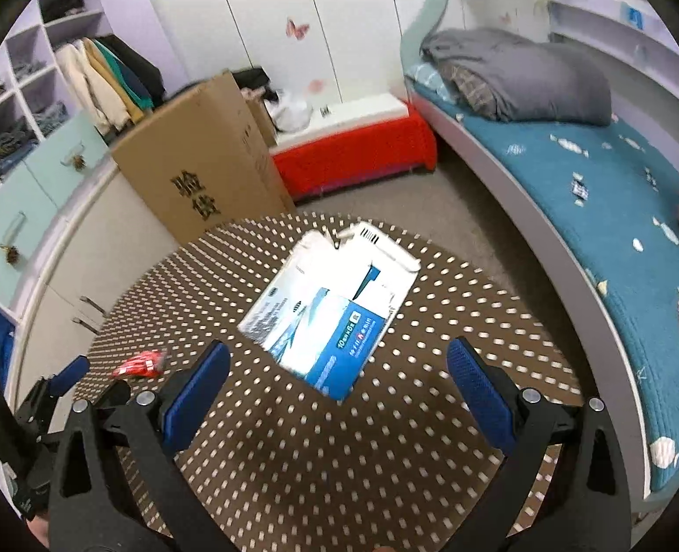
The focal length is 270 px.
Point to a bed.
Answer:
[577,178]

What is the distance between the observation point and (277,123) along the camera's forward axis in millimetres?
1132

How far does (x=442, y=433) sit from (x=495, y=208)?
1.238m

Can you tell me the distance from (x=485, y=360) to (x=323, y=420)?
110 mm

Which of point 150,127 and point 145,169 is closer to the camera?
point 150,127

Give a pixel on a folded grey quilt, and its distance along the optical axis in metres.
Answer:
[525, 77], 0.619 metres

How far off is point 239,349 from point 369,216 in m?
1.131

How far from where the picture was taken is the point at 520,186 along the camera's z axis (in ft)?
2.016

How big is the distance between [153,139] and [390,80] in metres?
1.233

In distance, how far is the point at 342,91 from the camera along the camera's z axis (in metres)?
1.228

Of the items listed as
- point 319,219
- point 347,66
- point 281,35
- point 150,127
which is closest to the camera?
point 319,219

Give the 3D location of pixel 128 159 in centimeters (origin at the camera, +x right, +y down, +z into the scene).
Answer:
(-73.0, -39.1, 65.2)

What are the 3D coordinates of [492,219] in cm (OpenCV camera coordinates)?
(69.4, -24.9, 106.3)

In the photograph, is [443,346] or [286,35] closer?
[443,346]

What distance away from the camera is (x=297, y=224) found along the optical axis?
0.266 meters

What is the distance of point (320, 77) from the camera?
3.759ft

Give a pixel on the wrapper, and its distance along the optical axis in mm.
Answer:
[138,367], 193 mm

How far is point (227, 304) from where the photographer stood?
9.16 inches

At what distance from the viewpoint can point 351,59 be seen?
1.080 metres

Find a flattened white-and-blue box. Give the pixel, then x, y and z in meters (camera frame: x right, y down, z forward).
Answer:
[331,310], at (-0.005, 0.021, 0.168)

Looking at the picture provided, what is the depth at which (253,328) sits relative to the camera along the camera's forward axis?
182mm
